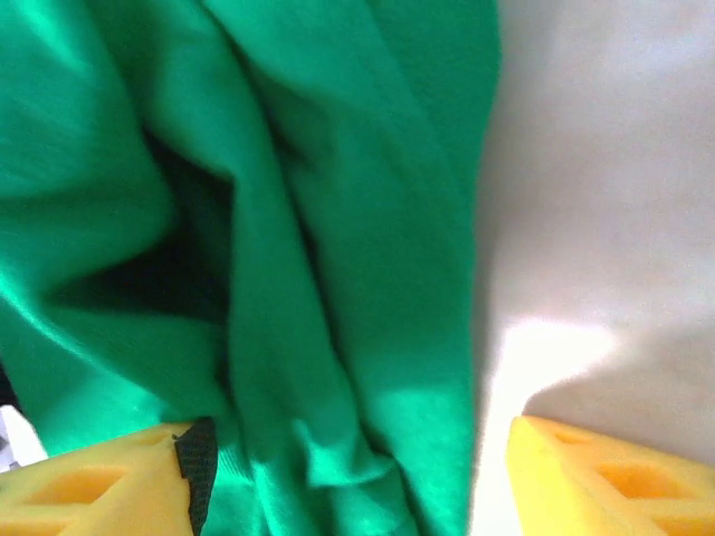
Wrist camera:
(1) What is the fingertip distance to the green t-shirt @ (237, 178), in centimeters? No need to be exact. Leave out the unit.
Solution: 6
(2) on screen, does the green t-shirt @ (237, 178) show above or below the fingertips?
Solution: above
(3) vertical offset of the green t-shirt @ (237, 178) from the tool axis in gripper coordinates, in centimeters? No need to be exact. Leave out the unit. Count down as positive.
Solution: -5
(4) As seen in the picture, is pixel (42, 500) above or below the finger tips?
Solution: below
